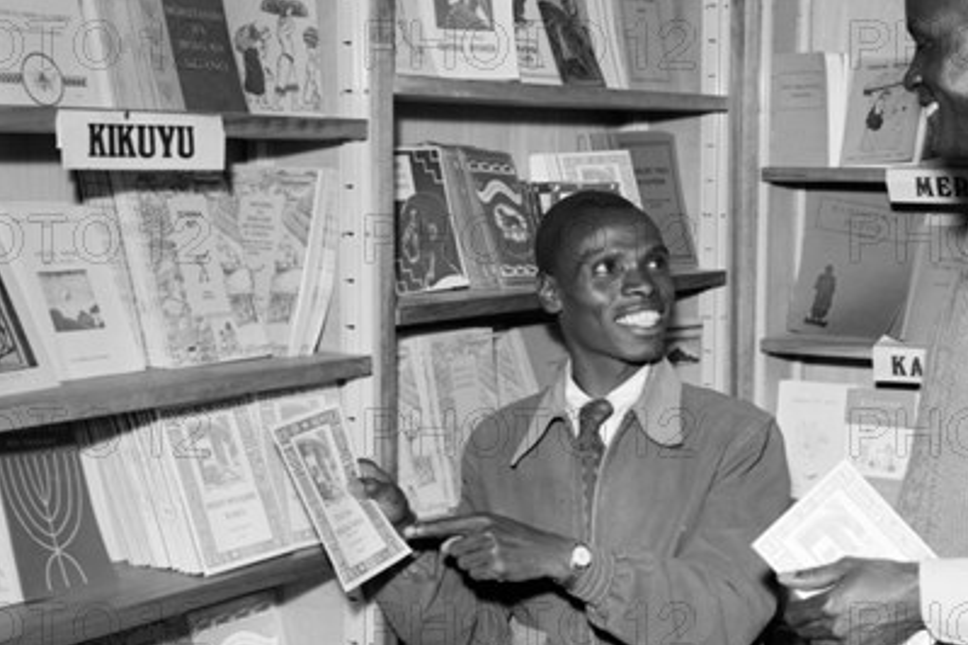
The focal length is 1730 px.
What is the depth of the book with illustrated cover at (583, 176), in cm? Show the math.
Edges: (528, 160), (639, 184)
Actual span ≈ 22.6 cm
Span in pixels = sqrt((639 - 528)^2 + (184 - 160)^2) = 114 px
Distance from the camera = focal length * actual span / span in pixels = 1730 * 22.6 / 114 = 343.0 cm
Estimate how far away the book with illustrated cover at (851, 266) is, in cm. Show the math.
Edges: (849, 190), (849, 340)
Actual span ≈ 32.3 cm
Span in pixels = 340 - 190 = 150 px
Distance from the camera = focal length * actual span / span in pixels = 1730 * 32.3 / 150 = 372.5 cm
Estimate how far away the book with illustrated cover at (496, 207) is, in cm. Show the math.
Edges: (480, 147), (517, 286)
Actual span ≈ 26.4 cm
Span in pixels = sqrt((517 - 480)^2 + (286 - 147)^2) = 144 px
Distance from the camera = focal length * actual span / span in pixels = 1730 * 26.4 / 144 = 317.2 cm
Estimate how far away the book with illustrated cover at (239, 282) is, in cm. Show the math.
Edges: (223, 189), (263, 357)
Actual span ≈ 27.0 cm
Span in pixels = sqrt((263 - 223)^2 + (357 - 189)^2) = 173 px
Distance from the camera = focal length * actual span / span in pixels = 1730 * 27.0 / 173 = 270.0 cm
